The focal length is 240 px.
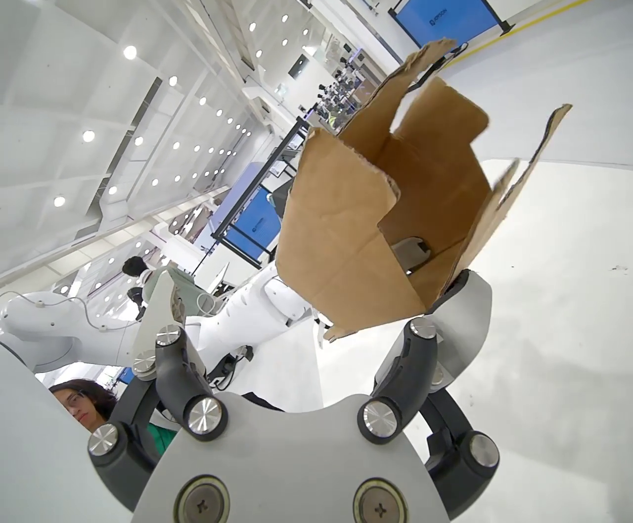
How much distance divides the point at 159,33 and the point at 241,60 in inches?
93.73

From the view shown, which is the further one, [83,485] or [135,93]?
[135,93]

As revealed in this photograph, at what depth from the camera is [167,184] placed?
5311mm

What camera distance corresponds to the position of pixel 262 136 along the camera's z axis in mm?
5778

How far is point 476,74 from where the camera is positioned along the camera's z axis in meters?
2.32

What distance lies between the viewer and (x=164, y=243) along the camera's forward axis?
200.53 inches

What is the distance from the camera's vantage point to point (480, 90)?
2.09 metres

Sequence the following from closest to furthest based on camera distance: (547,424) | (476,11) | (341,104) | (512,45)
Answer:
(547,424) → (512,45) → (476,11) → (341,104)

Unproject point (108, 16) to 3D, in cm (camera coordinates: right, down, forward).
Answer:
(-215.7, -259.5, 231.7)

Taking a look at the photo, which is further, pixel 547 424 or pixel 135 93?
pixel 135 93

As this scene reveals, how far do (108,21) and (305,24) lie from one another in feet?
13.81

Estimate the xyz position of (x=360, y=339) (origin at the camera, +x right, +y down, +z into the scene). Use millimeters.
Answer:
(117, 187, 502)

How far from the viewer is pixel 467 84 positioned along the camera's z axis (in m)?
2.38

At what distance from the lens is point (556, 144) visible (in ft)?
3.37

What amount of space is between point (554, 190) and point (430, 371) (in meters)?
0.45

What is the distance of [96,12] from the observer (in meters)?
2.19

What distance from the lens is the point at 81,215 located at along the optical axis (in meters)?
3.84

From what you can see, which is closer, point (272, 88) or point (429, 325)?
point (429, 325)

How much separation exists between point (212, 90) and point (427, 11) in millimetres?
3939

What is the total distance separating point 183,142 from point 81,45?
8.564 ft

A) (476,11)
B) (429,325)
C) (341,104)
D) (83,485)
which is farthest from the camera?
(341,104)

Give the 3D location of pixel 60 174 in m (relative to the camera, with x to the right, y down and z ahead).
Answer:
(-3.324, -1.057, 3.050)

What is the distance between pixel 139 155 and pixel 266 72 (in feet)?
10.96
